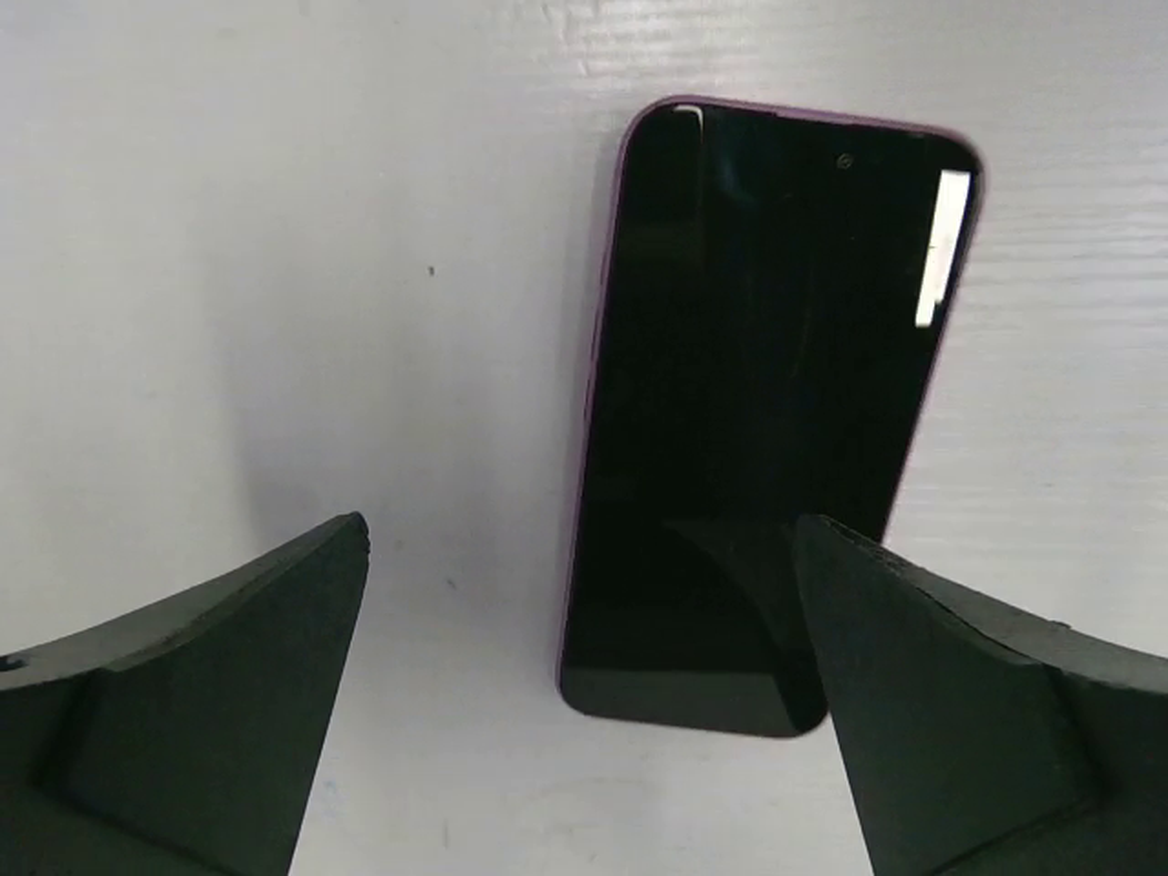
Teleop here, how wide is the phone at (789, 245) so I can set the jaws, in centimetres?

Somewhere near 7.3 cm.

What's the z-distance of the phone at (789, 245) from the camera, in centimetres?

That's 14.6 cm.

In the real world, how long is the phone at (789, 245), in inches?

Around 5.8 in long.

